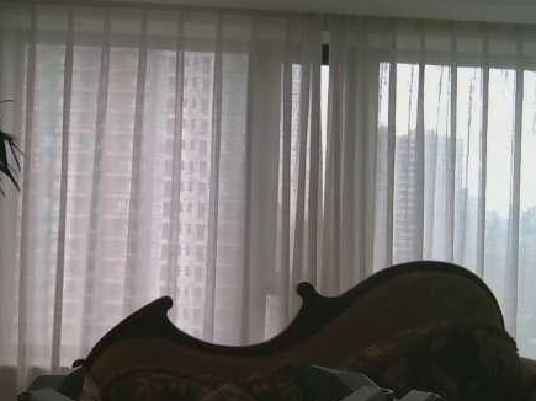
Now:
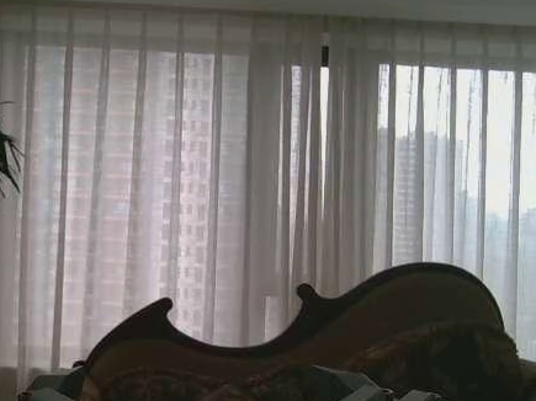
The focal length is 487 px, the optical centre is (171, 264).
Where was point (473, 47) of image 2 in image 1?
[474, 45]
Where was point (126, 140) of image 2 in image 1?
[126, 139]
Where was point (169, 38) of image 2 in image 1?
[169, 37]
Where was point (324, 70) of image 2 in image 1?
[324, 69]
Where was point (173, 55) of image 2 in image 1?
[173, 54]
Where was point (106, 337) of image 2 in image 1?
[106, 336]
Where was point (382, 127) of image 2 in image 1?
[382, 125]
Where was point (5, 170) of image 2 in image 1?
[5, 169]
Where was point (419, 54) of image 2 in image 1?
[420, 53]
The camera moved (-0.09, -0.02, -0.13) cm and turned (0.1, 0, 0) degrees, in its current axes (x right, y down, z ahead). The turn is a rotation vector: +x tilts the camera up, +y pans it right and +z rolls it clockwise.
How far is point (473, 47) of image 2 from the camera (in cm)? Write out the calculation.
Match in image 1: (474, 45)
Lens distortion: small
With the camera's turn undone = (474, 45) rotated by (-0.1, 0, 0) degrees = (474, 46)
Parallax in x = 474 − 473 = 1 px, too small to triangulate
Depth ≈ 252.4 cm
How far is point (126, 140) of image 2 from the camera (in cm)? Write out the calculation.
Match in image 1: (126, 139)
Lens distortion: small
With the camera's turn undone = (126, 139) rotated by (-0.1, 0, 0) degrees = (126, 140)
Parallax in x = 126 − 126 = 0 px, too small to triangulate
Depth ≈ 244.3 cm
